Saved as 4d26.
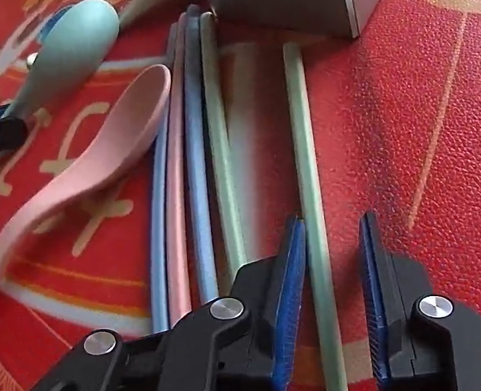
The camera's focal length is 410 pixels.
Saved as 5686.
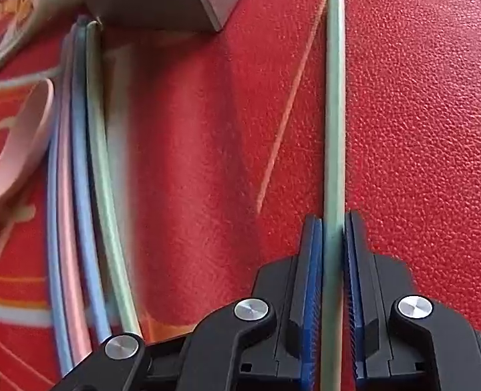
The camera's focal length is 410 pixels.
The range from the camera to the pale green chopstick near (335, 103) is 5.7 inches.
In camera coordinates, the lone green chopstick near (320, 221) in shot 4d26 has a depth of 5.2 inches.
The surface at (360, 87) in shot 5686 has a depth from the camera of 5.8 inches.
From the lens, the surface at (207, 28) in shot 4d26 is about 7.7 inches away.
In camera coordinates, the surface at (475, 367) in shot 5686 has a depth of 2.3 inches.
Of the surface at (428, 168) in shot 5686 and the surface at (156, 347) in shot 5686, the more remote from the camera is the surface at (428, 168) in shot 5686.
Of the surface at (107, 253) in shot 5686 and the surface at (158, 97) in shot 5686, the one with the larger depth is the surface at (158, 97) in shot 5686.
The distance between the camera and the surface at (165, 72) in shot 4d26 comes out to 6.4 inches.
